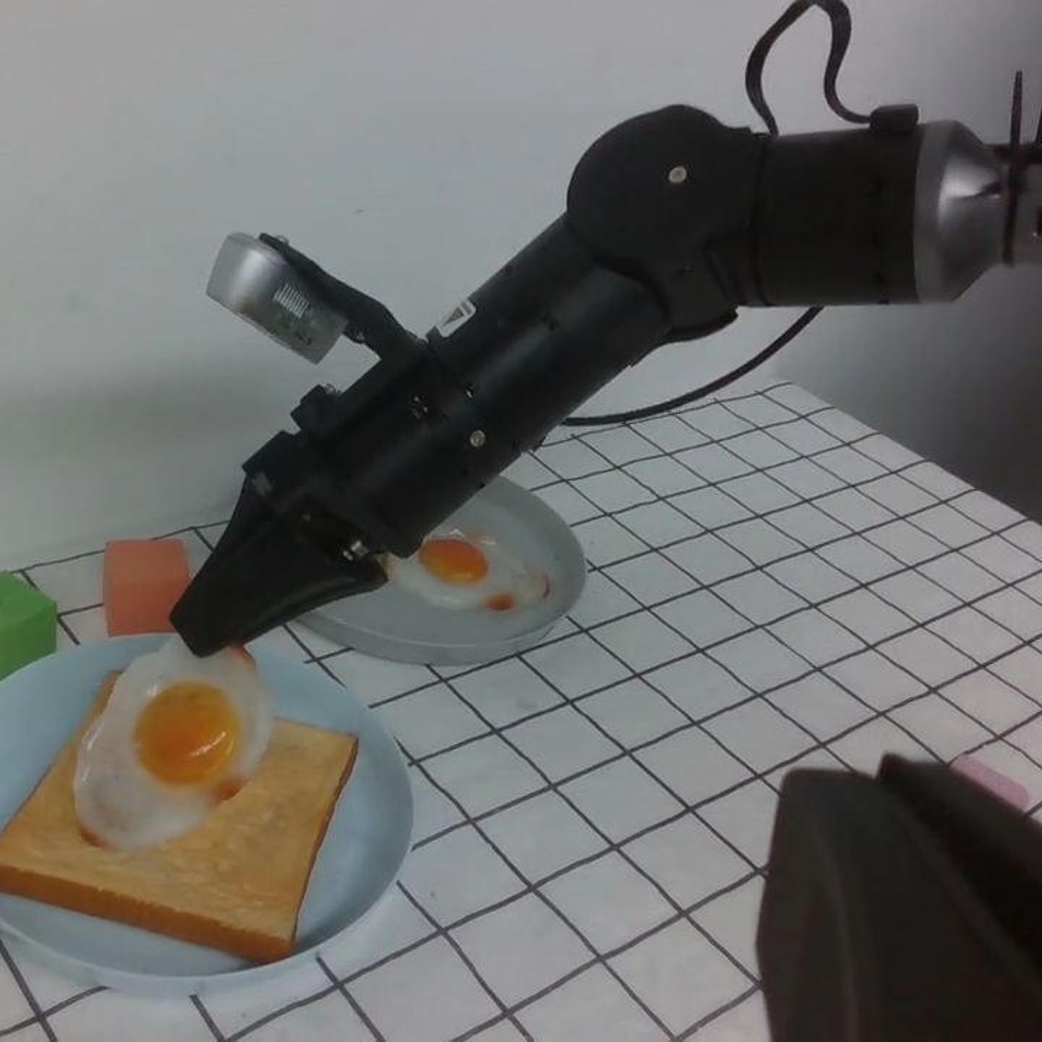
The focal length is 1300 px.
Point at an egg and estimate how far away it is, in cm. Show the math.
Location: (175, 740)
Endpoints: (105, 707), (240, 789)
Span in the image = sqrt((240 - 105)**2 + (789 - 707)**2) = 158 px
Real span ~ 6.1 cm
Depth = focal length * real span / span in the image = 1300 * 6.1 / 158 = 50.2 cm
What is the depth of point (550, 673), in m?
0.671
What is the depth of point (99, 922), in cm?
47.0
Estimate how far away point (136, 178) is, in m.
0.579
